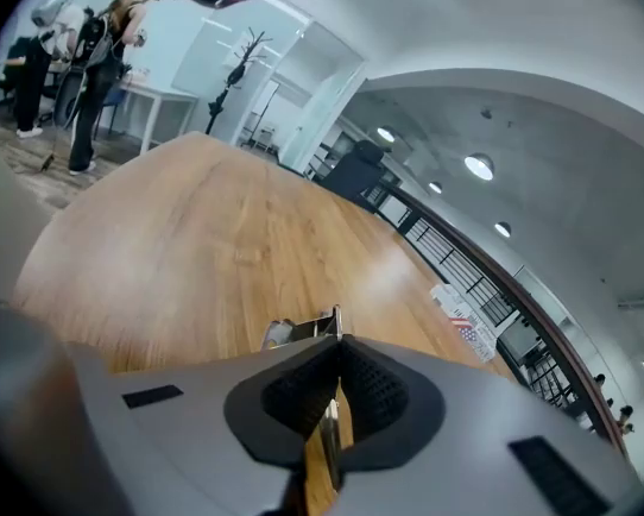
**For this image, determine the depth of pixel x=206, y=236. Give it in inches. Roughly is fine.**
9 in

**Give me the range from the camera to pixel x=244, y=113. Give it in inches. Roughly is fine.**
87 in

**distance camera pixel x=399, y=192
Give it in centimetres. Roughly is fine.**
124 cm

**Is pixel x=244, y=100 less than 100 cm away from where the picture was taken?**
no

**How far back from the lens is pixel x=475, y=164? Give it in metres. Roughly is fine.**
2.24 m

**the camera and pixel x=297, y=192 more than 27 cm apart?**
yes

